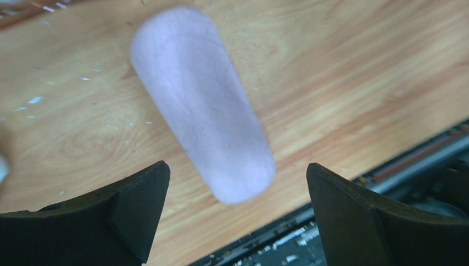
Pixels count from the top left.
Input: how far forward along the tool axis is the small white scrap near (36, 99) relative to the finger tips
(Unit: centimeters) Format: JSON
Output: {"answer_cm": 4.6}
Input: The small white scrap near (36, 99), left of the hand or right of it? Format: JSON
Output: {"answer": "left"}
